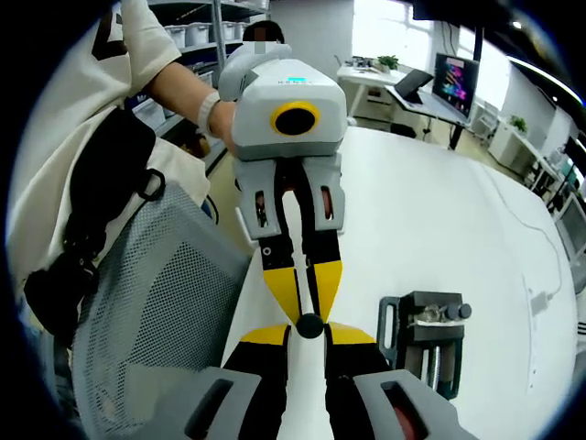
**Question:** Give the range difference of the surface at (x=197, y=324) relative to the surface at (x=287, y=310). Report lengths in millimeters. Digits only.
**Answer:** 81

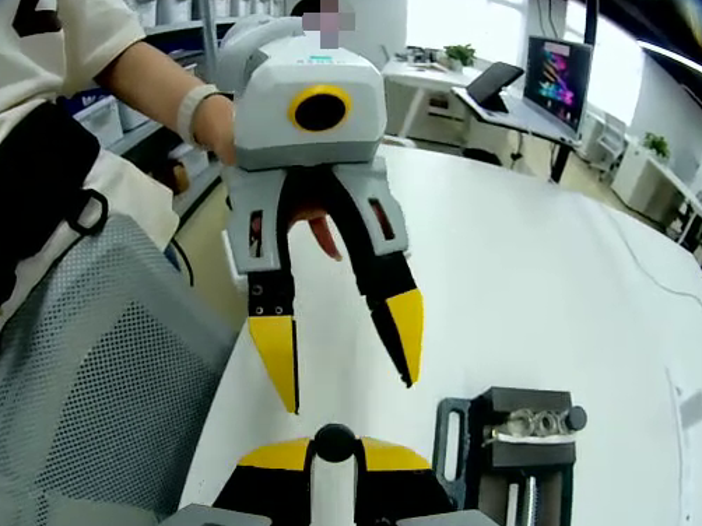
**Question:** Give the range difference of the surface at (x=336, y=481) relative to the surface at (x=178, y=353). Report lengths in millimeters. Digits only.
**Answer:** -46

